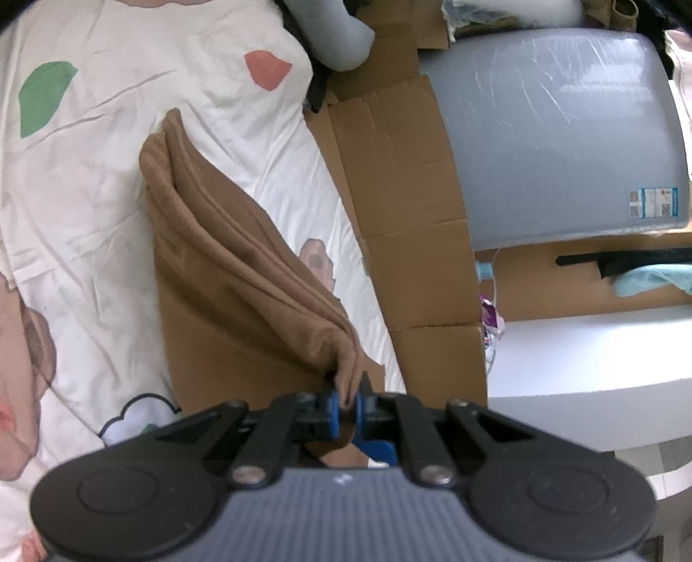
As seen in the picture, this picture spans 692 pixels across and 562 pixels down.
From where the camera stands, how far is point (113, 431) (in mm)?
191

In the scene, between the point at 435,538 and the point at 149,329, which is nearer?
the point at 435,538

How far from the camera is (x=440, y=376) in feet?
2.21

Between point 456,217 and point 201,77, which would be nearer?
point 201,77

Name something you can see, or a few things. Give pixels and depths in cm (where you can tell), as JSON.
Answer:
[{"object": "grey plastic-wrapped panel", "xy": [554, 138], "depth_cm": 43.7}, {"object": "brown soft fabric garment", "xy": [234, 268]}]

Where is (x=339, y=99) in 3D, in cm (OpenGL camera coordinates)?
(-0.8, 41.7, -56.0)

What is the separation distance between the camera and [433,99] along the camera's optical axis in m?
0.48

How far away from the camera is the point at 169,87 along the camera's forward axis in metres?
0.23

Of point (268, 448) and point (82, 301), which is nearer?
point (268, 448)

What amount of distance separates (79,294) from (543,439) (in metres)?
0.28

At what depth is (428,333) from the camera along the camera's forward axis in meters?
0.65

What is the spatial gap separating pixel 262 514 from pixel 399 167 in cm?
60.7

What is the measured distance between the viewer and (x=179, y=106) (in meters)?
0.24

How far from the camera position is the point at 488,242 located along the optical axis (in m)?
0.60

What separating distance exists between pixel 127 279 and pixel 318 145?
409 mm

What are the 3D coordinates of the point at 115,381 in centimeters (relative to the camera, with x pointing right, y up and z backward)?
(-18.0, -6.1, -20.1)

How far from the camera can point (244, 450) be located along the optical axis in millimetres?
68

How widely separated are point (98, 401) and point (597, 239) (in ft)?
3.29
